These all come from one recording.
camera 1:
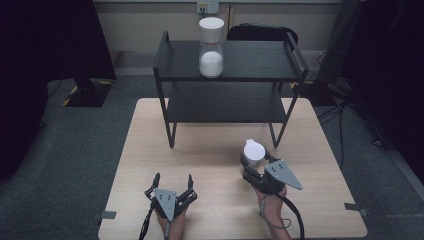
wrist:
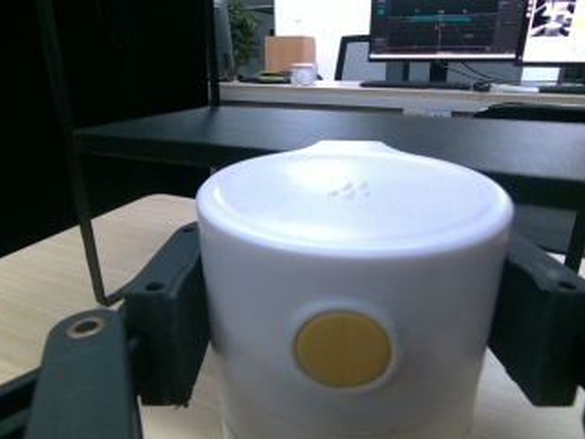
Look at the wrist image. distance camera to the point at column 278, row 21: 4249 mm.
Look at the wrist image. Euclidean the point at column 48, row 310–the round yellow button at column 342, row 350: 394 mm.
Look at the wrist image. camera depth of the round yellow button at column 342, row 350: 64 mm.
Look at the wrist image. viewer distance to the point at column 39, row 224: 1360 mm.
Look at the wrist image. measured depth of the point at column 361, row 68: 2202 mm.
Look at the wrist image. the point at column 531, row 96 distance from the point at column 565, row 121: 560 mm.
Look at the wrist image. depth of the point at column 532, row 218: 1102 mm.
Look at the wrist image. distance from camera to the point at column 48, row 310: 373 mm.
